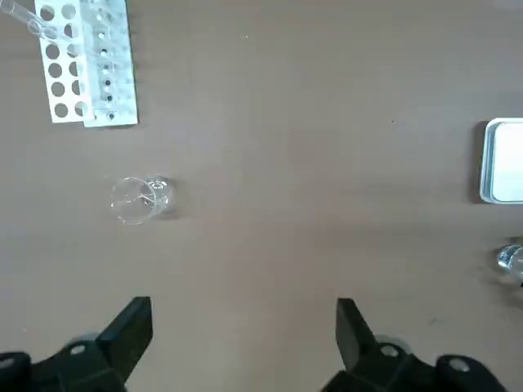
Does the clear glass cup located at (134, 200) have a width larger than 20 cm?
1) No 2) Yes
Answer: 1
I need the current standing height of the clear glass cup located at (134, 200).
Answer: 1.5 cm
